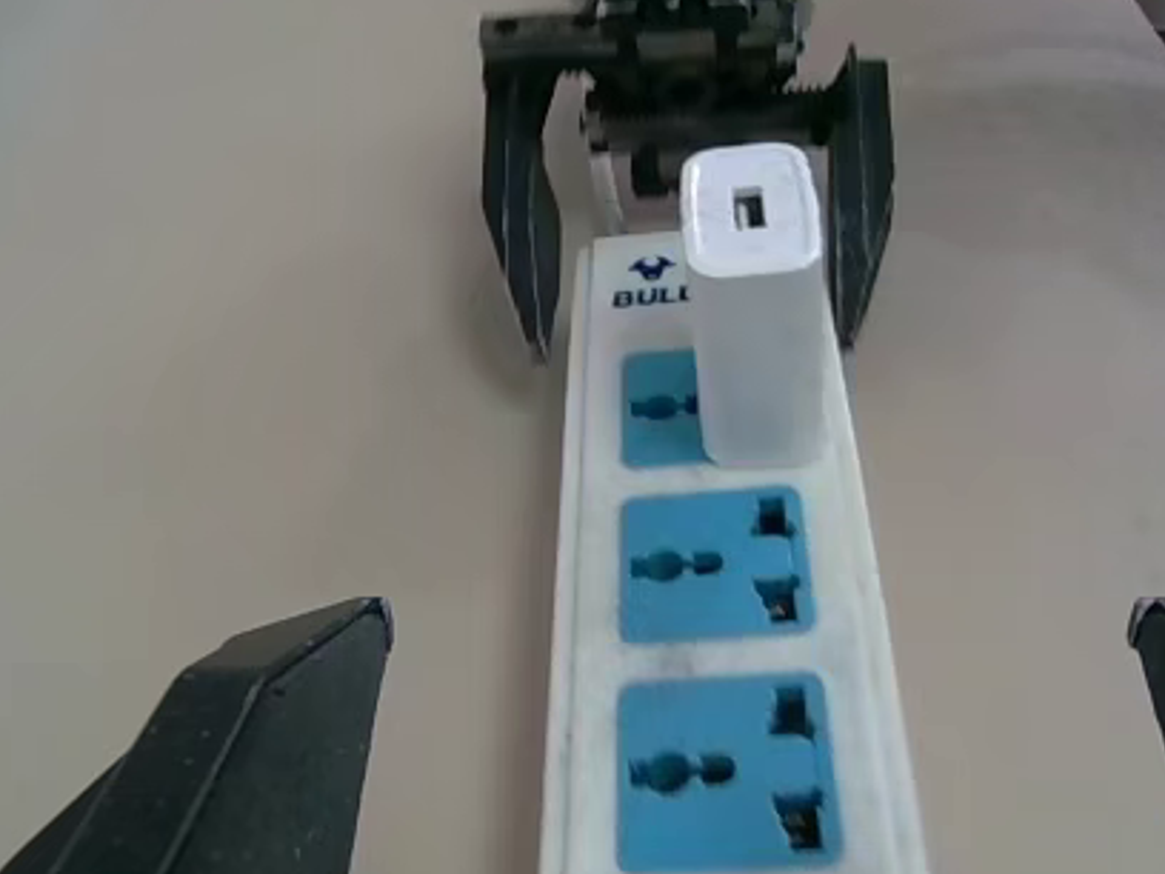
How far does the white charger at (749, 195) extend at its longest? Reply in plain English.
From one end to the other, the white charger at (749, 195) is roughly 0.057m.

